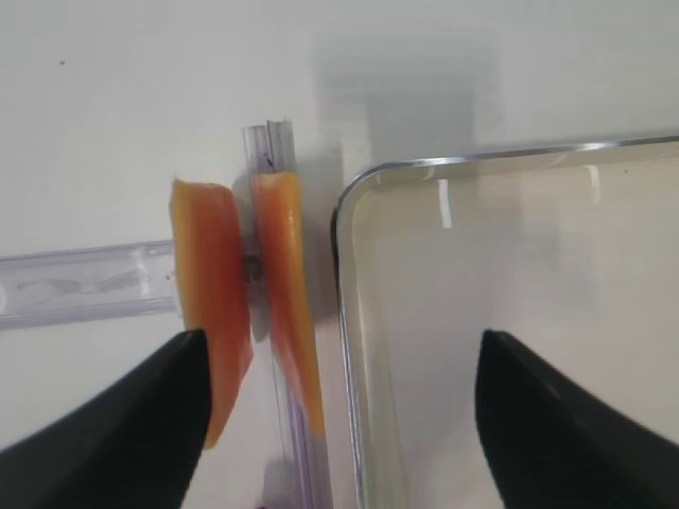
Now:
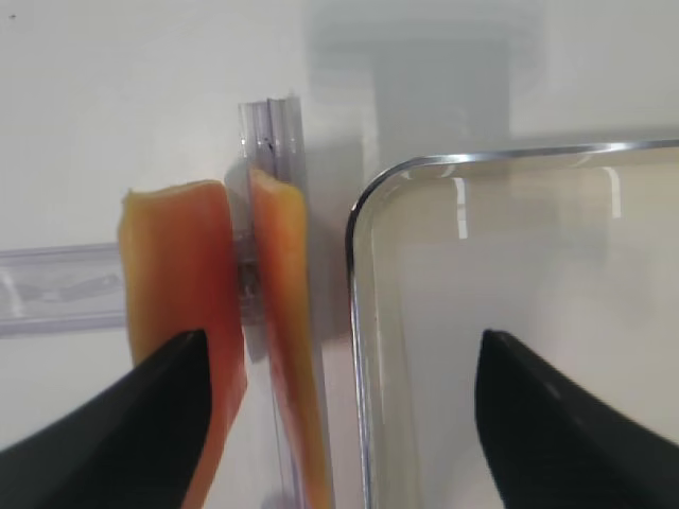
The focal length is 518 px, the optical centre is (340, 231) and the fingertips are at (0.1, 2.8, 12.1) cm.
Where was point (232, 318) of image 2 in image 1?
[240, 301]
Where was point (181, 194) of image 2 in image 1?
[209, 189]
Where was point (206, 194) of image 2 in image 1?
[222, 195]
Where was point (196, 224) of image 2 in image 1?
[217, 218]
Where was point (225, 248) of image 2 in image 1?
[234, 242]
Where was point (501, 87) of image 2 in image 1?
[464, 106]
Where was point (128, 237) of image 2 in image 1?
[177, 217]
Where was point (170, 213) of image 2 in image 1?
[202, 203]
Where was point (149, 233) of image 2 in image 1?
[190, 216]
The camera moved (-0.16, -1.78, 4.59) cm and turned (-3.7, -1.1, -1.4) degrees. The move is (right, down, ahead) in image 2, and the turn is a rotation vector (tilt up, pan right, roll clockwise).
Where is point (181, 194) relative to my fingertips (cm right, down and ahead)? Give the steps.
In image 1: (209, 189)
Lens distortion: small
Without the rotation = (209, 189) rotated by (3.7, 1.1, 1.4) degrees = (220, 152)
Disparity in y = 152 − 194 = -42 px
Pixels from centre = 152 − 231 = -79 px
Depth = (focal length × move down − pixels from centre × move ahead) / disparity = (518 × (-1.78) − (-79) × 4.59) / (-42) = (-922.04 − (-362.61)) / (-42) = -559.43 / (-42) = 13.3 cm
Right of the camera = (x − centre x) × depth / focal length = (181 − 340) × 13.3 / 518 = -4.1 cm
Down from the camera = (y − centre y) × depth / focal length = (194 − 231) × 13.3 / 518 = -1.0 cm
From the fingertips = (right, down, depth) − fingertips = (-4.1, -1.0, 13.3) − (0.1, 2.8, 12.1) = (-4.2, -3.8, 1.2) cm
Would closing now pinch that exact spot? no
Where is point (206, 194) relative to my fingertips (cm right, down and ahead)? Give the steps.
In image 1: (222, 195)
Lens distortion: small
Without the rotation = (222, 195) rotated by (3.7, 1.1, 1.4) degrees = (233, 159)
Disparity in y = 159 − 194 = -35 px
Pixels from centre = 159 − 231 = -72 px
Depth = (focal length × move down − pixels from centre × move ahead) / disparity = (518 × (-1.78) − (-72) × 4.59) / (-35) = (-922.04 − (-330.48)) / (-35) = -591.56 / (-35) = 16.9 cm
Right of the camera = (x − centre x) × depth / focal length = (206 − 340) × 16.9 / 518 = -4.4 cm
Down from the camera = (y − centre y) × depth / focal length = (194 − 231) × 16.9 / 518 = -1.2 cm
From the fingertips = (right, down, depth) − fingertips = (-4.4, -1.2, 16.9) − (0.1, 2.8, 12.1) = (-4.5, -4.0, 4.8) cm
Would closing now pinch that exact spot? no
